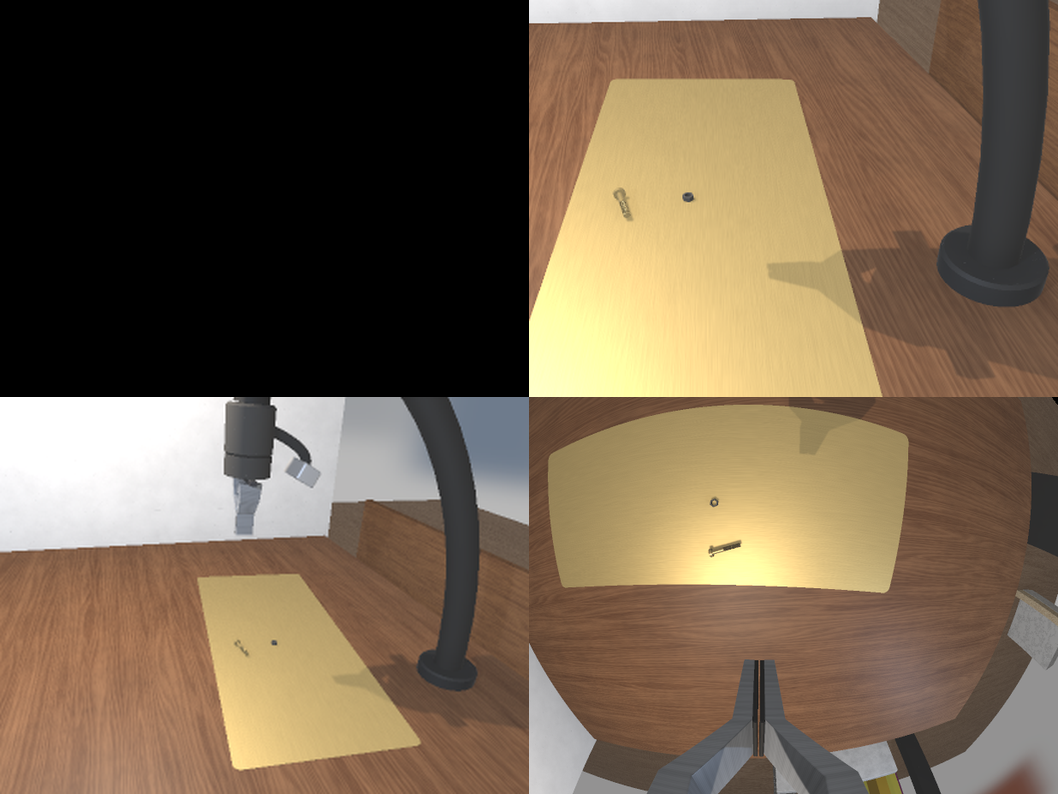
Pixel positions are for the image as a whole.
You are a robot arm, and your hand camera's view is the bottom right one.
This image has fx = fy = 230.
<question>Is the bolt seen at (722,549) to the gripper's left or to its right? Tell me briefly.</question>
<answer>Left, that's it.</answer>
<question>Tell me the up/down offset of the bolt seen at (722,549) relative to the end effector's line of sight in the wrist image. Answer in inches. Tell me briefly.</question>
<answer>Just 0.8 inches up.</answer>
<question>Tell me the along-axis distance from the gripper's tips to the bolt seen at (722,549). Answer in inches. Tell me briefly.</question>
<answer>About 8.4 inches, forward only.</answer>
